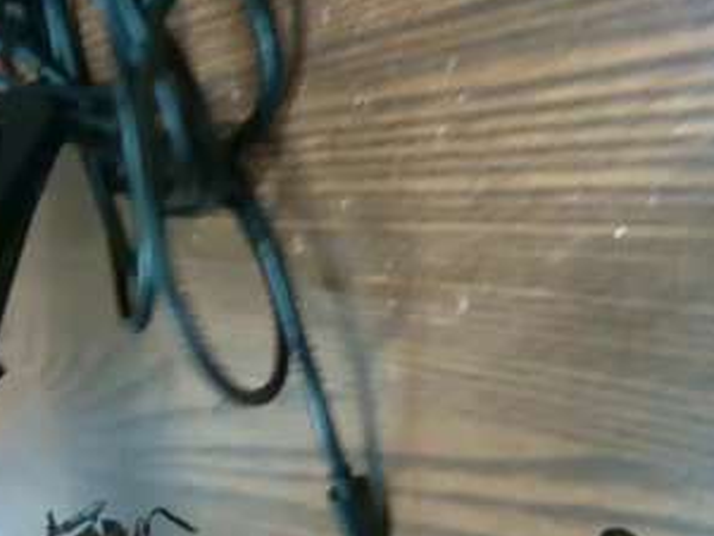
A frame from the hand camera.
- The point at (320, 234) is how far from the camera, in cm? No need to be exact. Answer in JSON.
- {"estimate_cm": 20}
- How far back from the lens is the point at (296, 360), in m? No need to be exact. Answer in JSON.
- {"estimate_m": 0.22}
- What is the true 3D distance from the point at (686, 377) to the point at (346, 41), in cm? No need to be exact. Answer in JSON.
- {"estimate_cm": 10}
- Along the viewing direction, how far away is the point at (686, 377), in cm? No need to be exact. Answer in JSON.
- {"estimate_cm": 13}
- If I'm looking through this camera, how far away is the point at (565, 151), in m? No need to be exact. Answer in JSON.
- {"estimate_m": 0.14}
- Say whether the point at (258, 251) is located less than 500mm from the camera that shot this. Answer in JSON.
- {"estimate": true}
